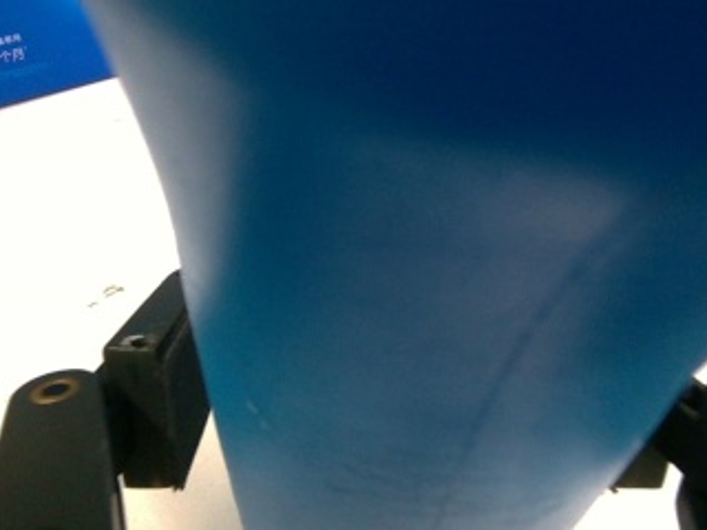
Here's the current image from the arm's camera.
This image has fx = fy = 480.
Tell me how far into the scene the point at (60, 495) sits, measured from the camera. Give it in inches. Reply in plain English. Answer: The point at (60, 495) is at a depth of 1.9 inches.
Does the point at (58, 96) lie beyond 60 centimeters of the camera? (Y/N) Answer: N.
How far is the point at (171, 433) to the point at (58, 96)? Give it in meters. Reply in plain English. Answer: Taking depth into account, the point at (171, 433) and the point at (58, 96) are 0.321 meters apart.
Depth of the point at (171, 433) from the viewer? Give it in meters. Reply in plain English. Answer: The point at (171, 433) lies at roughly 0.073 meters from the camera.
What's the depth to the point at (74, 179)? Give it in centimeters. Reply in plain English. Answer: The distance from the camera to the point at (74, 179) is 24.8 centimeters.
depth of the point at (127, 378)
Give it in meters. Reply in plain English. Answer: From the viewpoint of this photo, the point at (127, 378) is 0.071 meters away.
